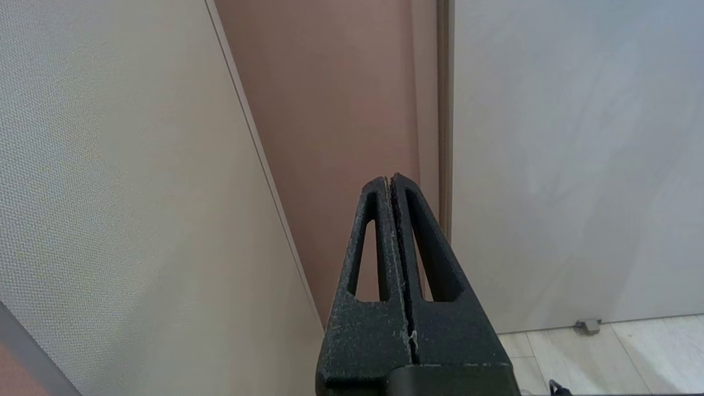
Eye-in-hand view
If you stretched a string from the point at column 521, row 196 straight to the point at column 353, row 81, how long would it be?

13 inches

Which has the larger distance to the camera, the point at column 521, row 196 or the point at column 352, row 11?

the point at column 521, row 196

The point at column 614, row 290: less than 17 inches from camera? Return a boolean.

false

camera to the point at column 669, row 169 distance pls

23 inches

